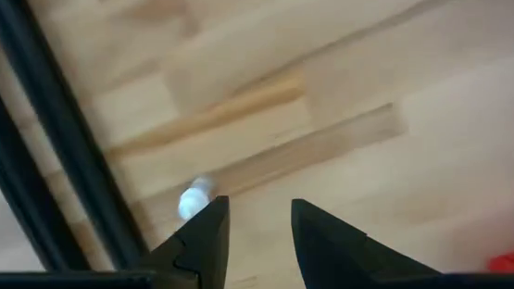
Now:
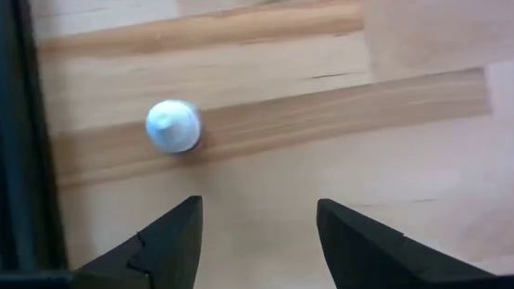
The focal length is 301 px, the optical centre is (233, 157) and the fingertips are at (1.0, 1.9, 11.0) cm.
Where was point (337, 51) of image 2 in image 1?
[287, 114]
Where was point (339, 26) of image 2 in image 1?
[284, 97]
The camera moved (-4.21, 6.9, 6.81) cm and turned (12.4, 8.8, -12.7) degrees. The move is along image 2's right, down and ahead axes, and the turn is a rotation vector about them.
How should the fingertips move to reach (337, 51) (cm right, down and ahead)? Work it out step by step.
Same point in image 1: (287, 114)
Lens distortion: small
Corrected for the turn = (287, 114) rotated by (-12.4, -8.8, 12.7) degrees = (241, 187)
Disparity in y = 187 - 51 = 136 px
Pixels from centre = 187 - 157 = 30 px
Depth = (focal length · move down - pixels from centre · move ahead) / disparity = (301 · 6.9 - 30 · 6.81) / 136 = (2076.9 - 204.3) / 136 = 1872.6 / 136 = 13.8 cm
Right of the camera = (x - centre x) · depth / focal length = (337 - 233) · 13.8 / 301 = 4.8 cm
Down from the camera = (y - centre y) · depth / focal length = (51 - 157) · 13.8 / 301 = -4.9 cm
From the fingertips = (right, down, depth) - fingertips = (4.8, -4.9, 13.8) - (1.0, 1.9, 11.0) = (3.8, -6.8, 2.8) cm
Would the fingertips close on that exact spot? no
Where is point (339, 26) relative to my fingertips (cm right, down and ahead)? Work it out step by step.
Same point in image 1: (284, 97)
Lens distortion: small
Corrected for the turn = (284, 97) rotated by (-12.4, -8.8, 12.7) degrees = (241, 170)
Disparity in y = 170 - 26 = 144 px
Pixels from centre = 170 - 157 = 13 px
Depth = (focal length · move down - pixels from centre · move ahead) / disparity = (301 · 6.9 - 13 · 6.81) / 144 = (2076.9 - 88.53) / 144 = 1988.37 / 144 = 13.8 cm
Right of the camera = (x - centre x) · depth / focal length = (339 - 233) · 13.8 / 301 = 4.9 cm
Down from the camera = (y - centre y) · depth / focal length = (26 - 157) · 13.8 / 301 = -6.0 cm
From the fingertips = (right, down, depth) - fingertips = (4.9, -6.0, 13.8) - (1.0, 1.9, 11.0) = (3.9, -7.9, 2.8) cm
Would the fingertips close on that exact spot? no
